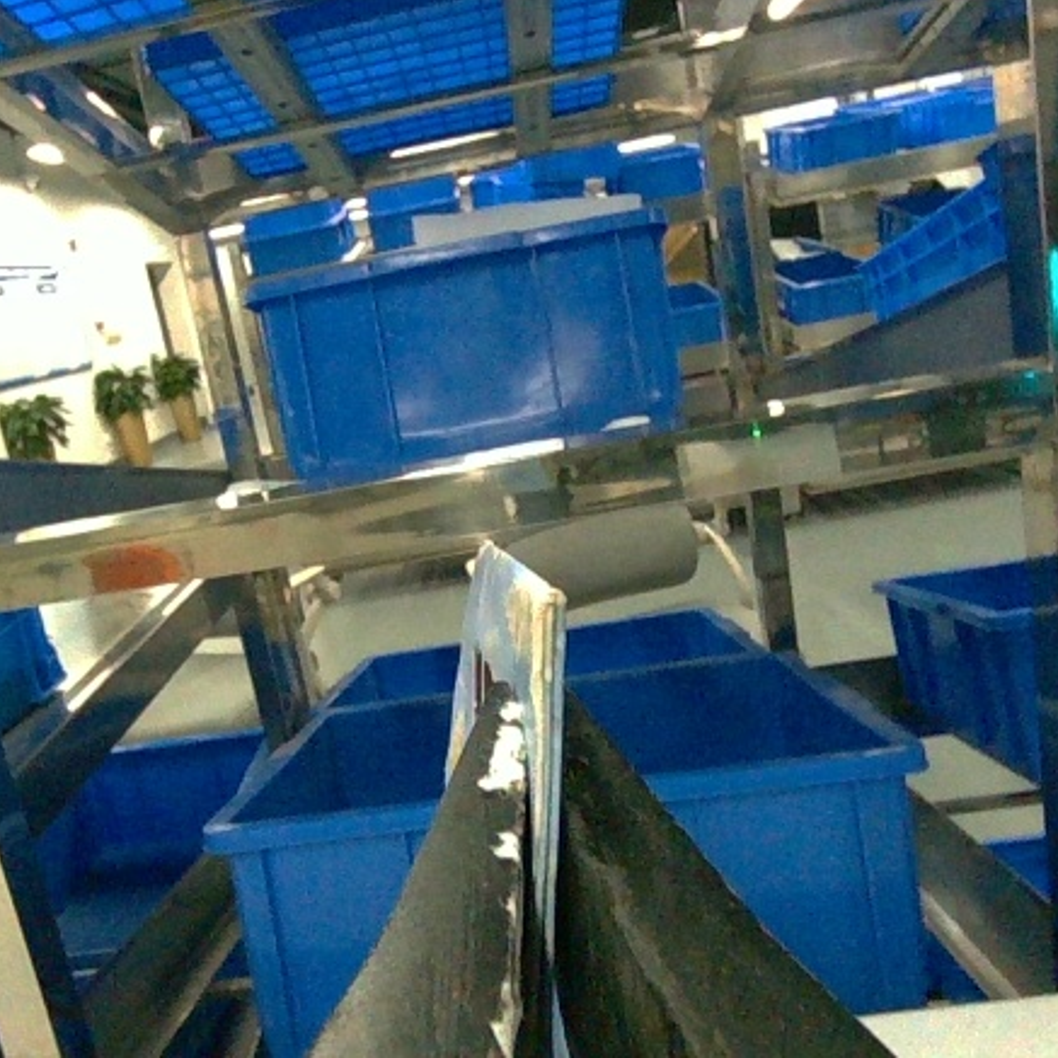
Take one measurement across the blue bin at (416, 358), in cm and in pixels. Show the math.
Physical size ≈ 32.4 cm
Edges: (274, 384), (670, 314)
Apparent size = sqrt((670 - 274)^2 + (384 - 314)^2) = 402 px
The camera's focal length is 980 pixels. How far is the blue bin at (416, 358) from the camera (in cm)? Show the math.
Distance from the camera = focal length * physical size / apparent size = 980 * 32.4 / 402 = 79.0 cm
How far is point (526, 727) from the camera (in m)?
0.09
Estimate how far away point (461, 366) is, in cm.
80.1
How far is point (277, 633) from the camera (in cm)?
134.0
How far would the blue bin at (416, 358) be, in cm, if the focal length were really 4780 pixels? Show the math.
Distance from the camera = focal length * physical size / apparent size = 4780 * 32.4 / 402 = 385.3 cm
